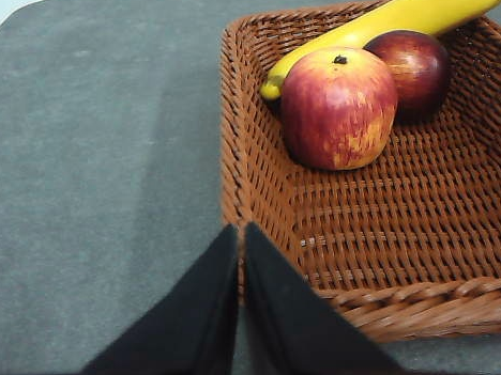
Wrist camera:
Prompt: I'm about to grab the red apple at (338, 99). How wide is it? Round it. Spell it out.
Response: three inches

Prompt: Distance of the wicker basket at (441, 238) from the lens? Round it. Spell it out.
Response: ten inches

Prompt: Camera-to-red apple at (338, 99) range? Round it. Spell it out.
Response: eleven inches

